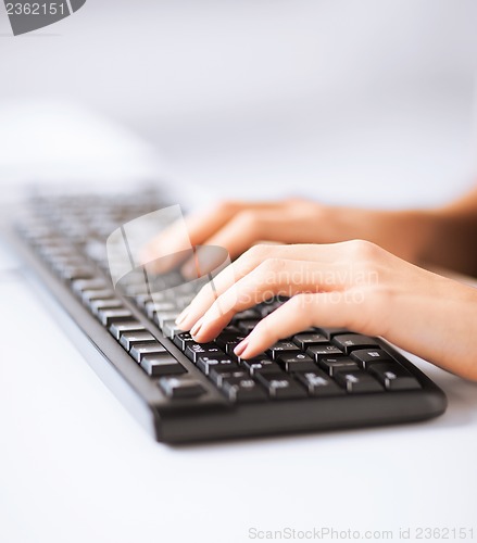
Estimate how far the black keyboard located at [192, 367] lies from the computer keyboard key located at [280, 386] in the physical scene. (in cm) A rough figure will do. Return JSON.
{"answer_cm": 6}
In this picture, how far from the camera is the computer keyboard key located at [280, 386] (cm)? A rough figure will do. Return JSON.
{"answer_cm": 60}
